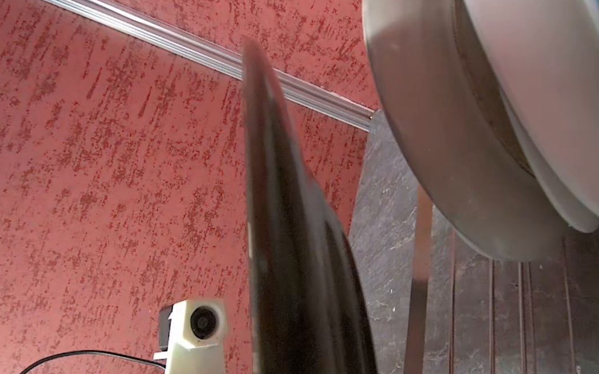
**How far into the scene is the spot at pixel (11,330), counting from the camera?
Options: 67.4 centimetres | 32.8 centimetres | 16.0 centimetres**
67.4 centimetres

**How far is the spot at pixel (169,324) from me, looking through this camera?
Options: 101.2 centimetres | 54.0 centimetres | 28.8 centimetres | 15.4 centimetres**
28.8 centimetres

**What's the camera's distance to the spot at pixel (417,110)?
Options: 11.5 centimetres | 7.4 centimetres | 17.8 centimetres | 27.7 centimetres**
17.8 centimetres

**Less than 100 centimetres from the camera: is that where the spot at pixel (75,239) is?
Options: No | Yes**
Yes

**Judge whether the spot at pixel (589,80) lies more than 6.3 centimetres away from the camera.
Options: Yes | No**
Yes

